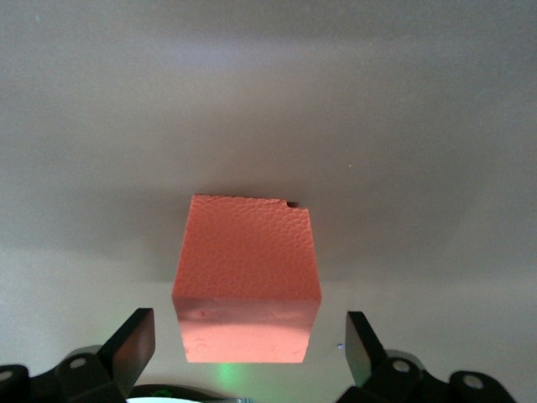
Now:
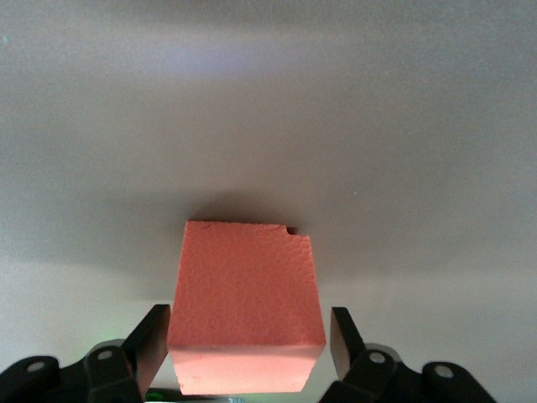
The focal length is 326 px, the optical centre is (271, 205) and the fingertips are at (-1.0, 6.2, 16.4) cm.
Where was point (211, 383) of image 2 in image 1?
[215, 348]
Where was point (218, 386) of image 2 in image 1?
[222, 352]
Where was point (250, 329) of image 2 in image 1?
[250, 285]
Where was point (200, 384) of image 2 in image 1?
[205, 349]
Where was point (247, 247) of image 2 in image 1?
[250, 217]
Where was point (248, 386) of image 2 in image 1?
[251, 354]
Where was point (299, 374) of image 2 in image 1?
[300, 339]
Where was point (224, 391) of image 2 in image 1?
[227, 361]
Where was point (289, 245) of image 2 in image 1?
[288, 216]
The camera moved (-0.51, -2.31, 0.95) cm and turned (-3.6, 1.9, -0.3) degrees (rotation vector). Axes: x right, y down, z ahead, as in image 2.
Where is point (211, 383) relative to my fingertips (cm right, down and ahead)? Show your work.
Match in image 1: (215, 348)
Lens distortion: small
Corrected for the turn = (215, 348) rotated by (3.6, -1.9, 0.3) degrees = (205, 325)
Disparity in y = 325 - 383 = -58 px
Pixels from centre = 325 - 205 = 120 px
Depth = (focal length × move down - pixels from centre × move ahead) / disparity = (326 × (-2.31) - 120 × 0.95) / (-58) = (-753.06 - 114) / (-58) = -867.06 / (-58) = 14.9 cm
Right of the camera = (x - centre x) × depth / focal length = (211 - 271) × 14.9 / 326 = -2.7 cm
Down from the camera = (y - centre y) × depth / focal length = (383 - 205) × 14.9 / 326 = 8.1 cm
Offset = (right, down, depth) - fingertips = (-2.7, 8.1, 14.9) - (-1.0, 6.2, 16.4) = (-1.7, 1.9, -1.5) cm
Between the fingers? no
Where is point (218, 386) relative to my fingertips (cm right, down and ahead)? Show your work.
Match in image 1: (222, 352)
Lens distortion: small
Corrected for the turn = (222, 352) rotated by (3.6, -1.9, 0.3) degrees = (212, 328)
Disparity in y = 328 - 386 = -58 px
Pixels from centre = 328 - 205 = 123 px
Depth = (focal length × move down - pixels from centre × move ahead) / disparity = (326 × (-2.31) - 123 × 0.95) / (-58) = (-753.06 - 116.85) / (-58) = -869.91 / (-58) = 15.0 cm
Right of the camera = (x - centre x) × depth / focal length = (218 - 271) × 15.0 / 326 = -2.4 cm
Down from the camera = (y - centre y) × depth / focal length = (386 - 205) × 15.0 / 326 = 8.3 cm
Offset = (right, down, depth) - fingertips = (-2.4, 8.3, 15.0) - (-1.0, 6.2, 16.4) = (-1.4, 2.1, -1.4) cm
Between the fingers? no
